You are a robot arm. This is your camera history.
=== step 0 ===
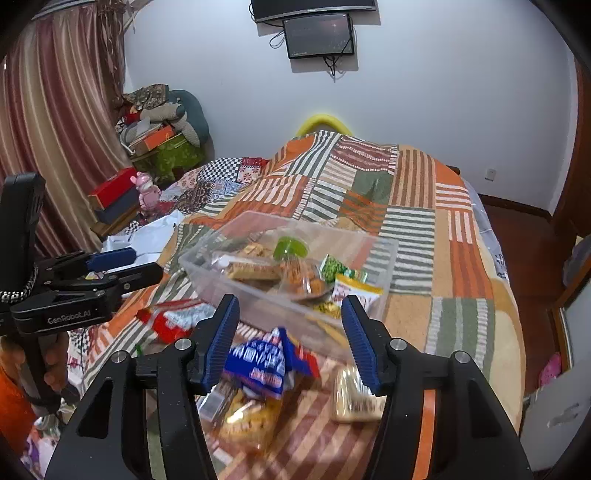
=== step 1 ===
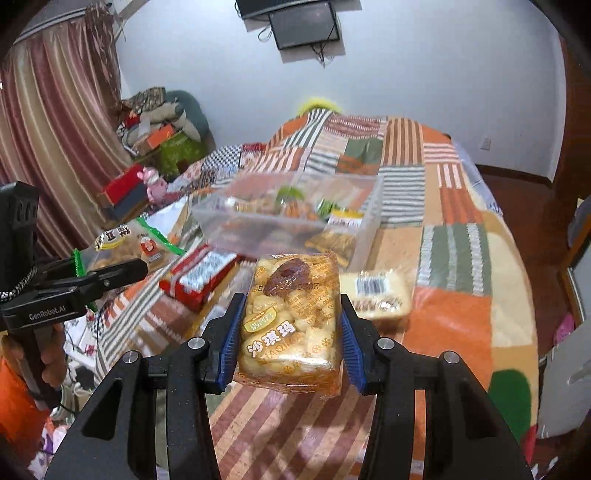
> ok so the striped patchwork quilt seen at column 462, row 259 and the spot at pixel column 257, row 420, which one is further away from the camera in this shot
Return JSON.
{"value": "striped patchwork quilt seen at column 462, row 259"}
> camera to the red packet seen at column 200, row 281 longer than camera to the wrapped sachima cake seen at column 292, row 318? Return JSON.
{"value": true}
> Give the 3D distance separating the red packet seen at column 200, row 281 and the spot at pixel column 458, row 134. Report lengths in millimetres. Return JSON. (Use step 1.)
{"value_mm": 1788}
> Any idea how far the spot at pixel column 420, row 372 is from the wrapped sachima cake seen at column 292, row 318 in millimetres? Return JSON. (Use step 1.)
{"value_mm": 60}
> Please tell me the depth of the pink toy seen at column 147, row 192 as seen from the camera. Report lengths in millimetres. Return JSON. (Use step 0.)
{"value_mm": 940}
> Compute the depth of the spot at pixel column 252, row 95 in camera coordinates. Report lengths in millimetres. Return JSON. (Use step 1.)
{"value_mm": 1373}
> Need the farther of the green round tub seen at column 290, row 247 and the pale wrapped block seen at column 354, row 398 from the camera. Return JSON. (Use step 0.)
{"value": "green round tub"}
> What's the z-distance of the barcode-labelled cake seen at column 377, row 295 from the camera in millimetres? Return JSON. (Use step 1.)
{"value_mm": 198}
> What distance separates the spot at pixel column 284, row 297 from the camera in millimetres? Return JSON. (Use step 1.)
{"value_mm": 108}
